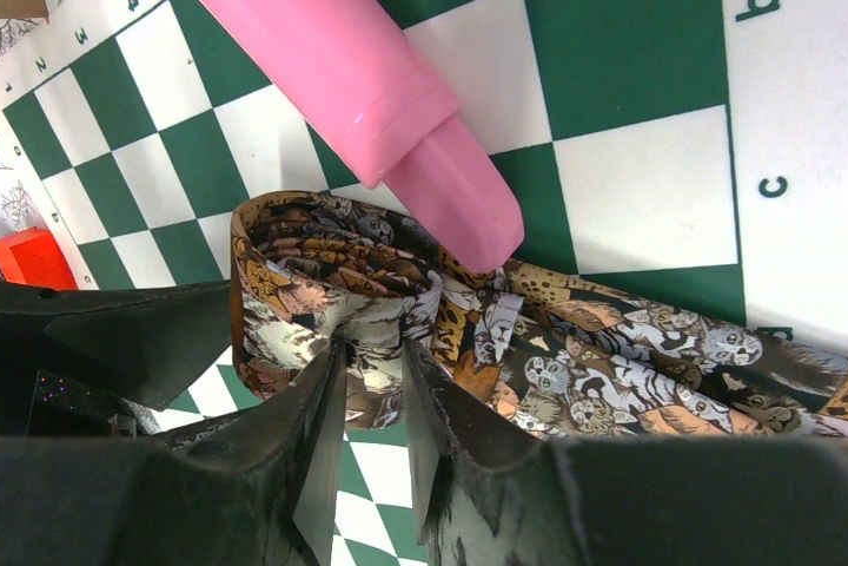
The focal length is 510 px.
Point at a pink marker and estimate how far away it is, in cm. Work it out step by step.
Position in the image: (329, 46)
Endpoints: (333, 148), (426, 65)
Apparent size = sqrt((426 - 333)**2 + (148 - 65)**2) = 125 px
Physical size ~ 2.9 cm
Distance from the camera = focal length * physical size / apparent size = 510 * 2.9 / 125 = 11.8 cm
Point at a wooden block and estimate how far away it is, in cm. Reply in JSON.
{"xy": [27, 250], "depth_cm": 27.9}
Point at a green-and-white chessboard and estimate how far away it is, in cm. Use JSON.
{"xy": [664, 117], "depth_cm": 11.3}
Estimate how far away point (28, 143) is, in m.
0.255
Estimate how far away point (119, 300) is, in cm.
18.5
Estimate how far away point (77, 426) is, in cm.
18.7
